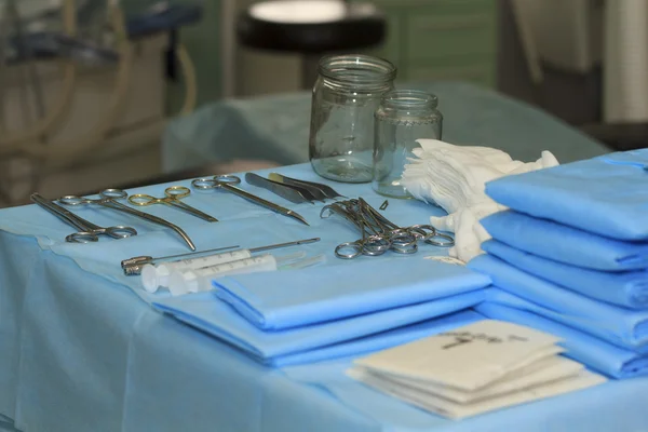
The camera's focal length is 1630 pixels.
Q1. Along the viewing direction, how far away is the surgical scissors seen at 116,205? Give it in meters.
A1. approx. 1.932 meters

